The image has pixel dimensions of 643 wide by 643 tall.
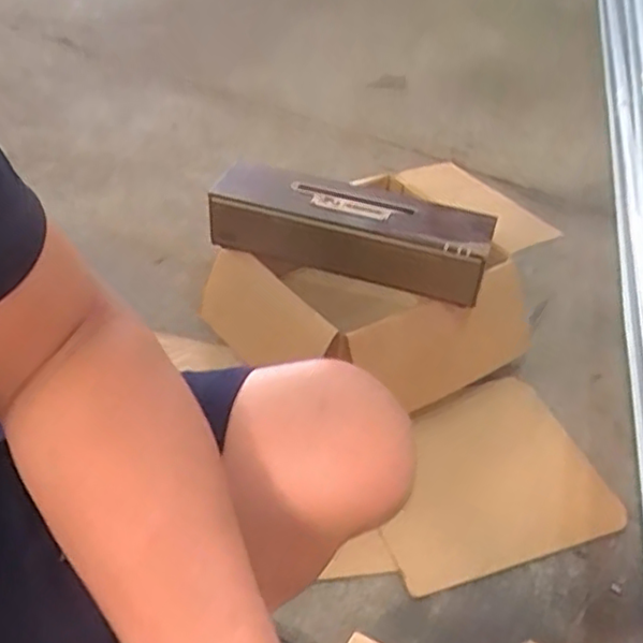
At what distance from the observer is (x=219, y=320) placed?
1064 millimetres

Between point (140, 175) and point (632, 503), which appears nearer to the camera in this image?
point (632, 503)

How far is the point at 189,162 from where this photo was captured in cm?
157.6

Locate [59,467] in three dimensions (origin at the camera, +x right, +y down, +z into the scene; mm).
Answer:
(-124, 69, 330)

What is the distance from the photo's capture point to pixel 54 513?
1.113ft

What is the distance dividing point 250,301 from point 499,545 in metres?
0.47

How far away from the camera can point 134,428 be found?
1.083ft

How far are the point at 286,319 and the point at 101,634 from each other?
61.1 cm

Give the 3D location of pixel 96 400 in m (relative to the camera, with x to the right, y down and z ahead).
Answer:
(-0.108, 0.038, 0.334)

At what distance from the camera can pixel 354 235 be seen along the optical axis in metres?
0.94

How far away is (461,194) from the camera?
130.6cm

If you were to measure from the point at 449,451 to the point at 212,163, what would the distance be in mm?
917

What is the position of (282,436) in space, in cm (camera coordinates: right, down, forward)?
(-2.2, 6.6, 39.9)

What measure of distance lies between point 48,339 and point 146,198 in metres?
1.07

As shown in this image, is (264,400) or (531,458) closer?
(264,400)

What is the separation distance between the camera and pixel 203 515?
1.022 feet

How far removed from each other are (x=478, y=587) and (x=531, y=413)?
0.933ft

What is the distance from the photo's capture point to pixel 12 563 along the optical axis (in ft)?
1.27

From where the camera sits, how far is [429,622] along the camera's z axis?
28.77 inches

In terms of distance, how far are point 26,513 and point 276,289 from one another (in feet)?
1.97

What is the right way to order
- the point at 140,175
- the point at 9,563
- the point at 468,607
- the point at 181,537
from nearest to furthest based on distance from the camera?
1. the point at 181,537
2. the point at 9,563
3. the point at 468,607
4. the point at 140,175

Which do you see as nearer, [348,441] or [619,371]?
[348,441]

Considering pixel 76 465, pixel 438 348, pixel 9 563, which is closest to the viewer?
pixel 76 465
